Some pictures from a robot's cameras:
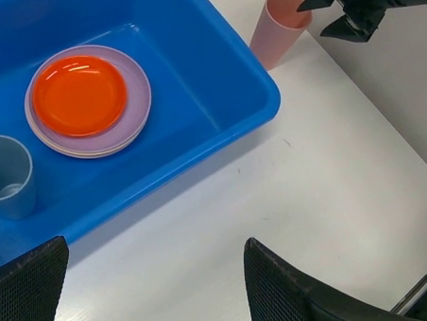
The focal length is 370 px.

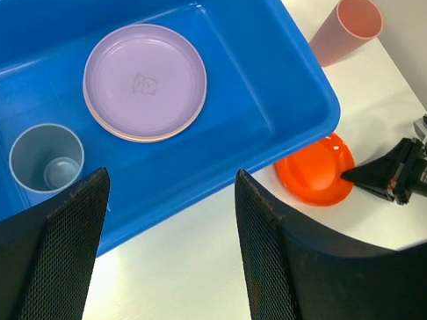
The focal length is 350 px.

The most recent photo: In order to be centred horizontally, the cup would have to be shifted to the right.
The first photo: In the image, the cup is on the right.
